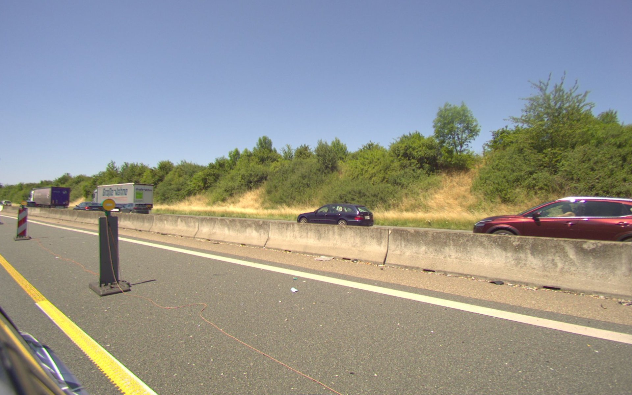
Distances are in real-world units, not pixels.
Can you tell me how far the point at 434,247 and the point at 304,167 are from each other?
38.0m

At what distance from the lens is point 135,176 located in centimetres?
7708

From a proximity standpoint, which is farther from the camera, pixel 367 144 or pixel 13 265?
pixel 367 144

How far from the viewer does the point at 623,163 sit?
863 inches

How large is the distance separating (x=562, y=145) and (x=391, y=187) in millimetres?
13662

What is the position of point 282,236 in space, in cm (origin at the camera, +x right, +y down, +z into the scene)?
(-82, 112, 953)

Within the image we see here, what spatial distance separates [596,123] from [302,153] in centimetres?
3610

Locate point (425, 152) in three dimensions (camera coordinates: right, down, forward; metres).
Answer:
(11.22, -4.19, 32.32)

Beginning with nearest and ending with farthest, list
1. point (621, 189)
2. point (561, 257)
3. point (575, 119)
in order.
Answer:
point (561, 257), point (621, 189), point (575, 119)

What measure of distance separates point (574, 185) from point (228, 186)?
41.0 metres

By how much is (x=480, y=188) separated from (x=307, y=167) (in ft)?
68.0

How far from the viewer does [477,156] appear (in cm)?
2979

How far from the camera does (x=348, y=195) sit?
32.7 metres

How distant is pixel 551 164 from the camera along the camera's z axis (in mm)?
25354

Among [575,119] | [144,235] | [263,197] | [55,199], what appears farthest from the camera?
[55,199]

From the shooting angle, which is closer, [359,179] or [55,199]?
[359,179]

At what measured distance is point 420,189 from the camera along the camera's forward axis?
30681 millimetres

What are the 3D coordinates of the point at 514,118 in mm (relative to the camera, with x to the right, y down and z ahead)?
(17789, -6659, 28758)

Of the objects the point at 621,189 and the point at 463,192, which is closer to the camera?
the point at 621,189

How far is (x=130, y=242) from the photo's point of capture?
1138 centimetres

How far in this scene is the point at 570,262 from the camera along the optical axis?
5.24 meters

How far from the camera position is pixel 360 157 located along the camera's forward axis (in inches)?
1754

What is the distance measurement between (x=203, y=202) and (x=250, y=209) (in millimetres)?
13407
